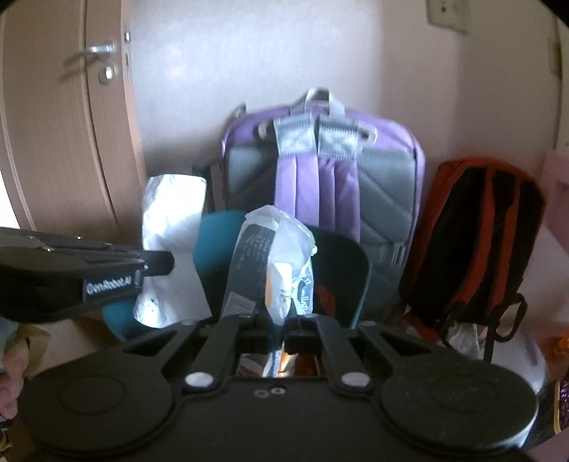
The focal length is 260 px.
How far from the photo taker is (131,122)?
1.632 feet

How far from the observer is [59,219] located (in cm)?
66.1

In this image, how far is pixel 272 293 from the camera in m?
0.12

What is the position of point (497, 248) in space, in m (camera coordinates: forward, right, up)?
(0.376, 0.406, -0.012)

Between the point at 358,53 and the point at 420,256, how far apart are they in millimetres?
403

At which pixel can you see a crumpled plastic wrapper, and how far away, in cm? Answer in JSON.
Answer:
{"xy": [275, 270], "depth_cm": 12.0}

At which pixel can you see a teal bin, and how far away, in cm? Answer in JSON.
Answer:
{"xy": [217, 245], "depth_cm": 34.6}

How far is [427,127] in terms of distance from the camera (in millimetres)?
410

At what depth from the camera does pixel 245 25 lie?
398mm

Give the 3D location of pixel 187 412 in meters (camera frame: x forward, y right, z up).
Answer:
(0.045, -0.020, -0.036)

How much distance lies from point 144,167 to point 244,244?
59.0cm

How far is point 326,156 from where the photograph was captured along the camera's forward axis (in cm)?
31.3

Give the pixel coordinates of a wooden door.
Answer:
(64, 124)

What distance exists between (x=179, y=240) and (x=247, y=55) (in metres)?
0.46

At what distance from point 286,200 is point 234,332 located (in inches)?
10.31

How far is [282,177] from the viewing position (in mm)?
323

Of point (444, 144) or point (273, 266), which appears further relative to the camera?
point (444, 144)

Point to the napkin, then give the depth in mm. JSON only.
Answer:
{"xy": [170, 227], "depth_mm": 182}

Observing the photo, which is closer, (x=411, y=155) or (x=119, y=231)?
(x=411, y=155)

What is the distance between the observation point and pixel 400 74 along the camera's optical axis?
0.38 meters

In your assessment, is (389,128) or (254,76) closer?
(389,128)
